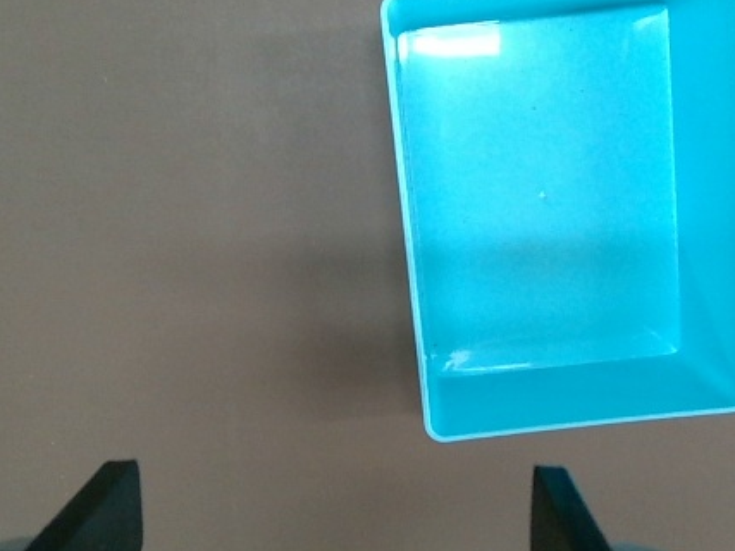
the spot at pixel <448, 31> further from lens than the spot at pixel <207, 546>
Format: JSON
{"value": false}
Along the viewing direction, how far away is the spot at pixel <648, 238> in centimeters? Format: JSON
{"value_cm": 55.4}
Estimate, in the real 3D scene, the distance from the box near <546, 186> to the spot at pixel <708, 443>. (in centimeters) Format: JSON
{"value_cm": 27.5}
